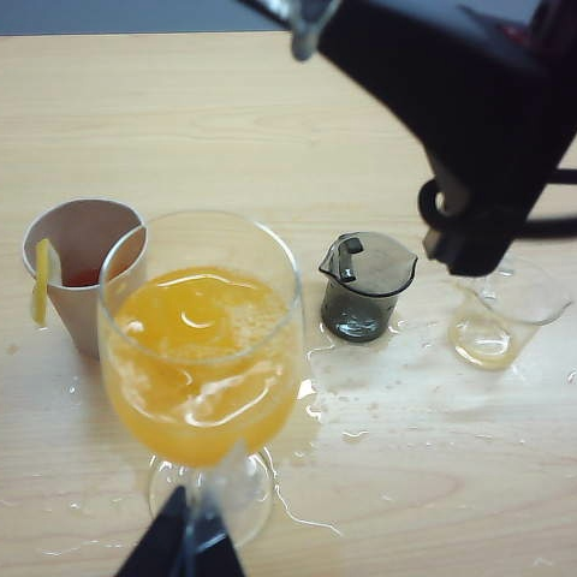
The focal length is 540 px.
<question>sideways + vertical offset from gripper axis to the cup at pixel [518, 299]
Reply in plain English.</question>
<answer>In the gripper's own frame, pointing the fingers straight at the cup at pixel [518, 299] calls for a shift of 21.9 centimeters right and 13.4 centimeters down.</answer>
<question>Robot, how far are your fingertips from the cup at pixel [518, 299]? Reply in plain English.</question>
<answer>40.0 centimeters away.</answer>
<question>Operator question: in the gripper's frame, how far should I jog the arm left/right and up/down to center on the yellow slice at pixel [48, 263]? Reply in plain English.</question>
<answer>It's 10.1 centimeters left and 5.4 centimeters down in the gripper's frame.</answer>
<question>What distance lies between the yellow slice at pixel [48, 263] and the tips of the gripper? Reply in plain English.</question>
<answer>Looks like 23.5 centimeters.</answer>
